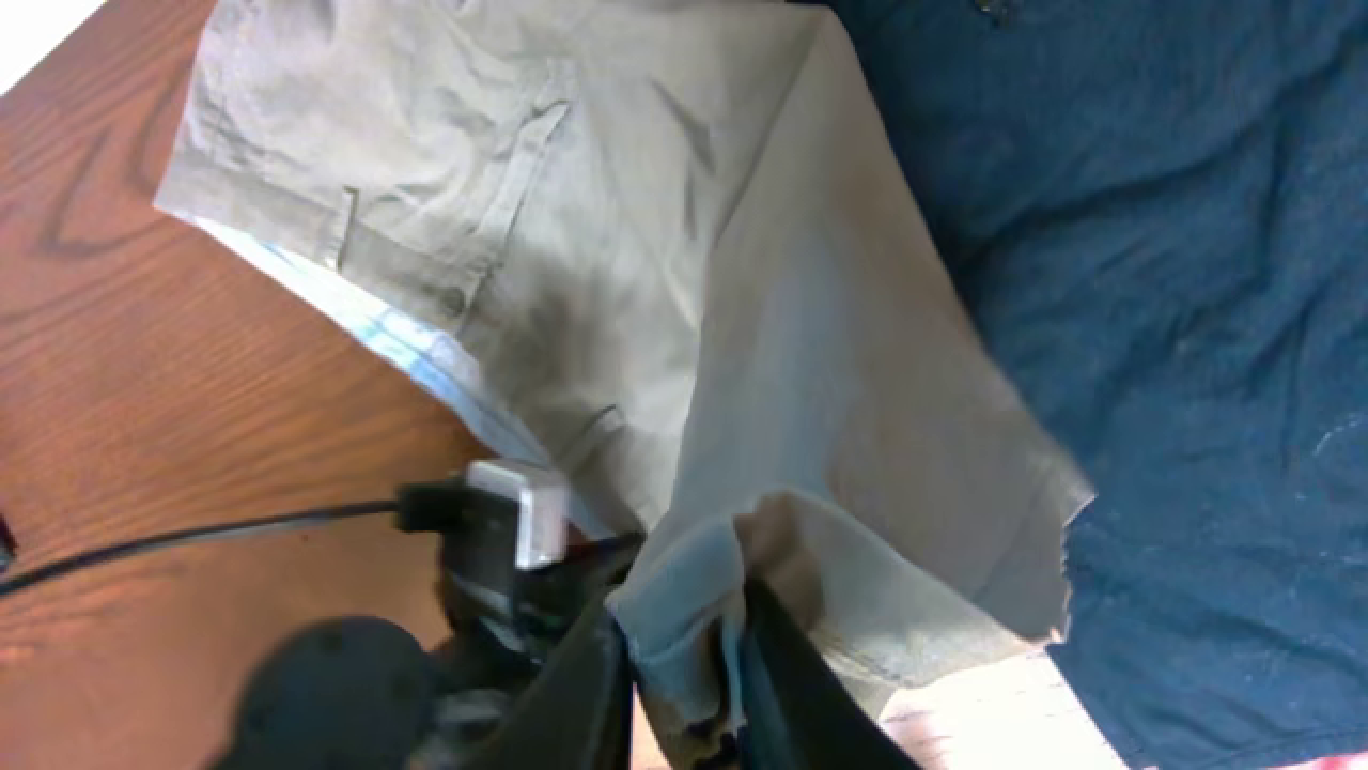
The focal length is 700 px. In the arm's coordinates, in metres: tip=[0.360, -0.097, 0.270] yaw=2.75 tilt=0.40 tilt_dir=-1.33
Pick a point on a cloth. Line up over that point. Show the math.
Cloth: at (1127, 135)
Spot straight below the gripper: (807, 393)
Offset right in the picture ≈ 0.132 m
Offset up in the picture ≈ 0.117 m
Picture right, in the arm's axes = (cos(yaw), sin(yaw)) = (cos(2.75), sin(2.75)) = (-0.924, 0.382)
Picture up, in the arm's axes = (-sin(yaw), cos(yaw)) = (-0.382, -0.924)
Move = offset right × picture right + offset up × picture up = 0.132 × (-0.924, 0.382) + 0.117 × (-0.382, -0.924) = (-0.167, -0.058) m
Goal = tip + move = (0.360, -0.097) + (-0.167, -0.058) = (0.193, -0.155) m
Length of the move = √((-0.167)² + (-0.058)²) = 0.177 m
Already lined up (within 0.02 m)? 0.177 ≥ 0.02, so no
